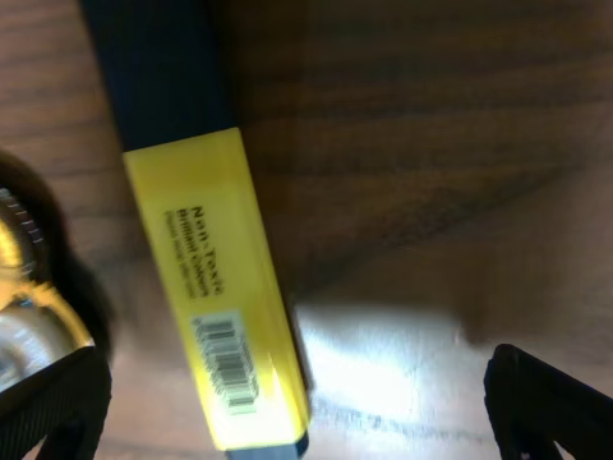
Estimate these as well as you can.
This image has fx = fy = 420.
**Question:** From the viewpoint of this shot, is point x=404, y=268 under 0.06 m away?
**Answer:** No.

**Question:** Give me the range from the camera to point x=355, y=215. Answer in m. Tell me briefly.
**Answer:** Around 0.099 m.

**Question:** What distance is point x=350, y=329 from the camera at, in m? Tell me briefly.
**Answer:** The depth is 0.107 m.

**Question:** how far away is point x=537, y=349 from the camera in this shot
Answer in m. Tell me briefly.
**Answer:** Looks like 0.106 m.

